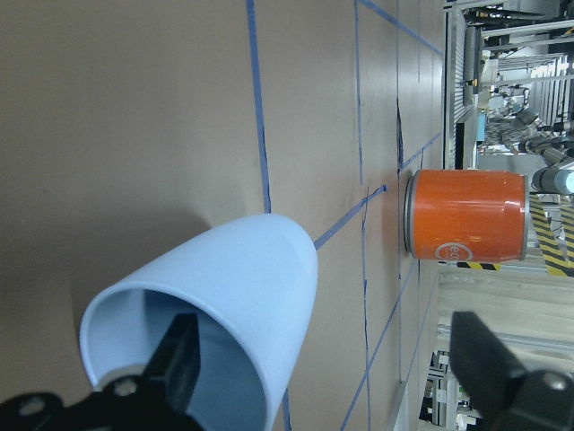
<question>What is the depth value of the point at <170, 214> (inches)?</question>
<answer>about 8.4 in</answer>
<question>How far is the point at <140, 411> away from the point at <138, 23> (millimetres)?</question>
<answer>about 168 mm</answer>
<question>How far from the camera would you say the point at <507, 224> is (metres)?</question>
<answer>about 0.720 m</answer>
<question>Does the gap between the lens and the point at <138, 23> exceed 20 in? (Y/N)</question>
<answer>N</answer>
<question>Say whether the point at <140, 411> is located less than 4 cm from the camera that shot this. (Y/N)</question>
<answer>N</answer>
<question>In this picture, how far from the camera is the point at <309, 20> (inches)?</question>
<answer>about 14.2 in</answer>
